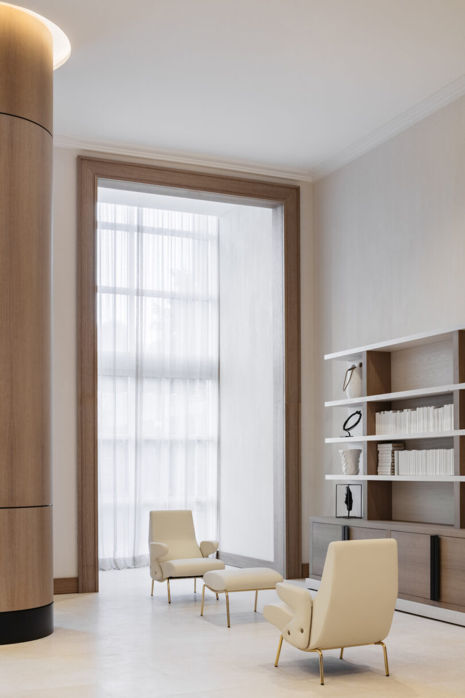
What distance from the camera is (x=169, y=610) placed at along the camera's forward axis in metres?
6.53

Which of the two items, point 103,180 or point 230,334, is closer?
point 103,180

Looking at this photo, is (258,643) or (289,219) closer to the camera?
(258,643)

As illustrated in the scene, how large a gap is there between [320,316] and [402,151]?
2107 mm

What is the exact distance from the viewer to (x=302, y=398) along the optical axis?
342 inches

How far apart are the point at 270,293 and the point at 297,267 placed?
64 centimetres

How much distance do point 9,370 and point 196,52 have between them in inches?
114

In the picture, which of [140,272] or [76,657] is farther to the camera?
[140,272]

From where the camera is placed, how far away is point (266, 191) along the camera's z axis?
28.7 ft

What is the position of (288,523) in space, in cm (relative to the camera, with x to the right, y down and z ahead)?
(61, 190, 845)

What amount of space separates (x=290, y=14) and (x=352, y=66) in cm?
99

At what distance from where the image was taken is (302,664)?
473 centimetres

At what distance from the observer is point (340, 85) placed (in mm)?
6738

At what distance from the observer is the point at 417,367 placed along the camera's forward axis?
7.04m

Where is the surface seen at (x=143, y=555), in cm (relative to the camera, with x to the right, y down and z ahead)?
(-111, 256, 966)

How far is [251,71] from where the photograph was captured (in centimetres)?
646

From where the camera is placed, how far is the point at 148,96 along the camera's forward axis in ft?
22.7

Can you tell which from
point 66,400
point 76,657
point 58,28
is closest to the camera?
point 76,657

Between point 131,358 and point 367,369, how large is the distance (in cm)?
367

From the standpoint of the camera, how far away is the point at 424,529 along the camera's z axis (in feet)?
20.2

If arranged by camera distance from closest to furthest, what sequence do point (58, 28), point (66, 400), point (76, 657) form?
point (76, 657), point (58, 28), point (66, 400)

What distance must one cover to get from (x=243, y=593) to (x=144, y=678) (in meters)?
3.14

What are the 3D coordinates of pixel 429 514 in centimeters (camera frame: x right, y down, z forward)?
(171, 144, 676)
